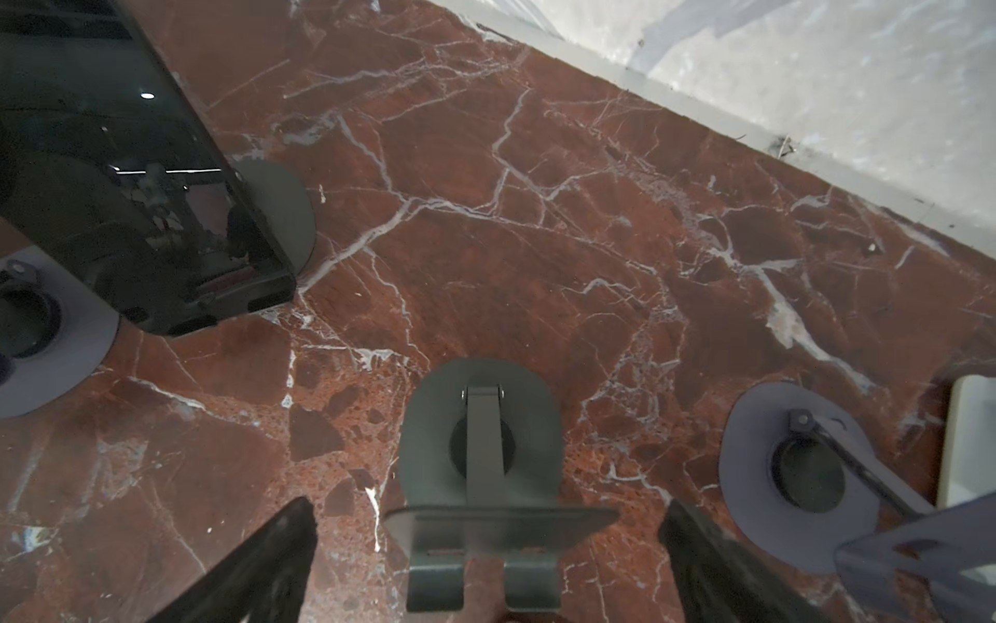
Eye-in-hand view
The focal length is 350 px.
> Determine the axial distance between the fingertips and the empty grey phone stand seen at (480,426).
About 6 cm.
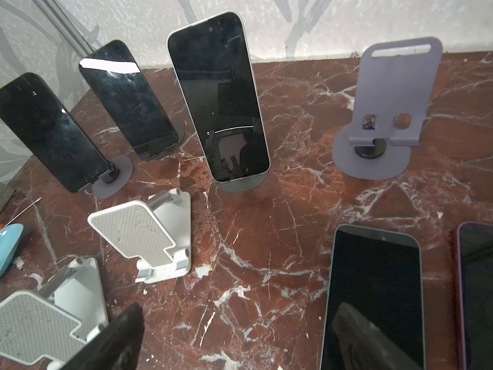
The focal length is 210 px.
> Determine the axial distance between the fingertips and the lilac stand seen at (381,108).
About 15 cm.
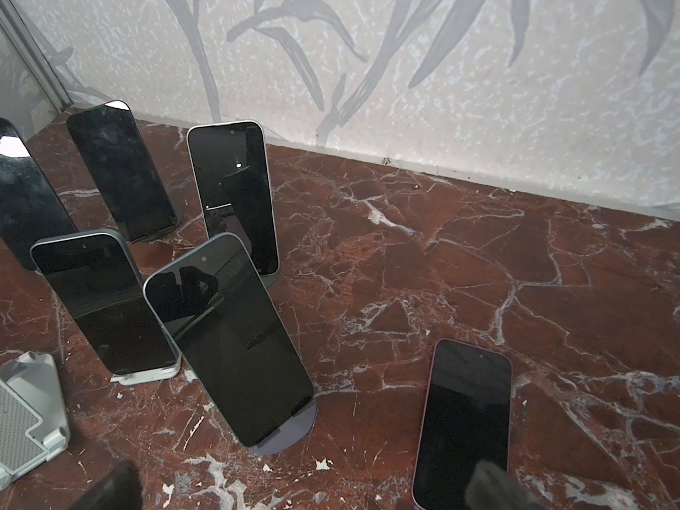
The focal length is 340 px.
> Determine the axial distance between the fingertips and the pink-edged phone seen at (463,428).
About 15 cm.
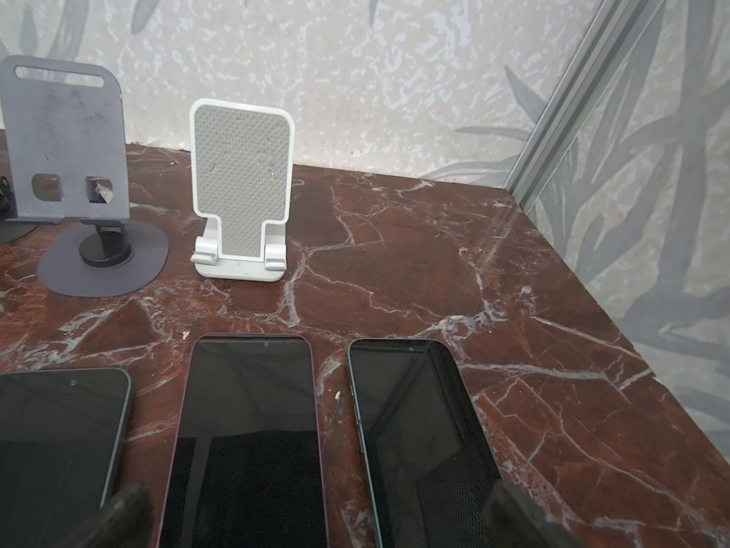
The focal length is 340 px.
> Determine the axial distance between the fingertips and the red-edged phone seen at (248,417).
About 7 cm.
